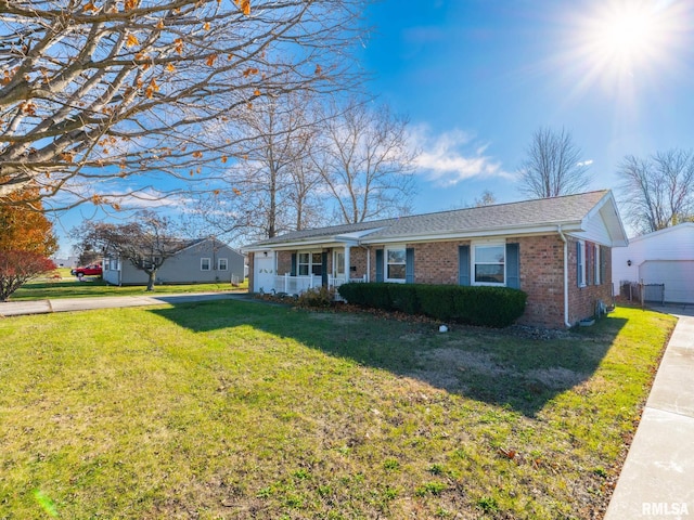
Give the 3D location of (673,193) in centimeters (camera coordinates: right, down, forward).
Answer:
(2627, -536, 2686)

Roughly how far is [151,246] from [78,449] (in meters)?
23.4

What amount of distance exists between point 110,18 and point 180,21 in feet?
2.87

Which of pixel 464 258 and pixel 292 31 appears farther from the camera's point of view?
pixel 464 258

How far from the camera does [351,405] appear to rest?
418cm

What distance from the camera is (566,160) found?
87.4 feet

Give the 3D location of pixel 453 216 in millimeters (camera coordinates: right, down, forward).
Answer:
(4168, -1714, 13047)

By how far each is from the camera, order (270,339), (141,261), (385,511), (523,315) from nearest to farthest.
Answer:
1. (385,511)
2. (270,339)
3. (523,315)
4. (141,261)

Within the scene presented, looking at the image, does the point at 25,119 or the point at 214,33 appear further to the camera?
the point at 25,119

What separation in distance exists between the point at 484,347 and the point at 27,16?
796cm

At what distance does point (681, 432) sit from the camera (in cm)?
355

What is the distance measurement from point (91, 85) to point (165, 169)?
104cm

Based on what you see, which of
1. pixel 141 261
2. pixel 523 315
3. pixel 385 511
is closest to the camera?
pixel 385 511

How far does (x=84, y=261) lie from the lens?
31141 mm

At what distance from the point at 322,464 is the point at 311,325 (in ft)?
21.1

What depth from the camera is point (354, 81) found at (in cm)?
379

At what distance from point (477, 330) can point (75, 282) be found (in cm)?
3839

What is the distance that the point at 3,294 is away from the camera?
15102mm

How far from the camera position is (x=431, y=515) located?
7.77 feet

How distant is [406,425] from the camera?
369cm

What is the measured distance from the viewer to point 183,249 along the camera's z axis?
1057 inches

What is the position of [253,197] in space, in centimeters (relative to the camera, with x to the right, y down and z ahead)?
(-607, -404, 2164)

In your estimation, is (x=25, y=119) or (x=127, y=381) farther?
(x=127, y=381)
